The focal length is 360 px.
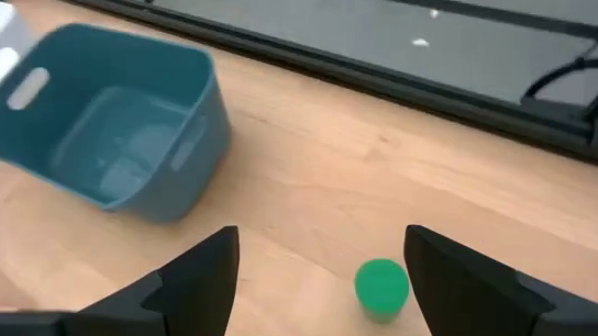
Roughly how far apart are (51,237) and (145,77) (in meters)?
0.174

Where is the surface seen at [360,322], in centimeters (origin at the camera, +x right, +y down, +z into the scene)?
(4.1, 10.4, 23.8)

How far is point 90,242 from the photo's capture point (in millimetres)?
305

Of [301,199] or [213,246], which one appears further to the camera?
[301,199]

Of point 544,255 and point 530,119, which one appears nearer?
point 544,255

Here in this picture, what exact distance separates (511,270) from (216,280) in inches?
2.52

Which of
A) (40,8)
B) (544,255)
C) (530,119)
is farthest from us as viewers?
(40,8)

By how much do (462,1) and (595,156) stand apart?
142.1cm

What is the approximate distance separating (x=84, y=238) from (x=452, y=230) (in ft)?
1.005

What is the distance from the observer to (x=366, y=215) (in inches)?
10.68

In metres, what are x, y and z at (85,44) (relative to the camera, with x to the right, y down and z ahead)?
(-0.204, -0.117, 0.332)

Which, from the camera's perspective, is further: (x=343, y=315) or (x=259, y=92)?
(x=259, y=92)

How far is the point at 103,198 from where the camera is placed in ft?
1.055

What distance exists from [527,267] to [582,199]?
0.064 metres

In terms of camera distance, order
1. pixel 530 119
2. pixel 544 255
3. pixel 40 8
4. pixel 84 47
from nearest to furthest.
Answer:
pixel 544 255 → pixel 530 119 → pixel 84 47 → pixel 40 8

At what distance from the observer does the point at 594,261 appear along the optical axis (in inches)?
9.04

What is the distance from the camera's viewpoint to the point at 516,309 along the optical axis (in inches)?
2.40

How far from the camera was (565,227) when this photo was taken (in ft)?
0.794

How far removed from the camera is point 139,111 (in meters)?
0.364

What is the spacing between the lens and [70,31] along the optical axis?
0.323 meters

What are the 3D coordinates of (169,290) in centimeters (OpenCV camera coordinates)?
(-2.4, 2.2, 6.3)

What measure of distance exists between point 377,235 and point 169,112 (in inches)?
9.26

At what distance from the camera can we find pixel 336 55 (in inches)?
13.01
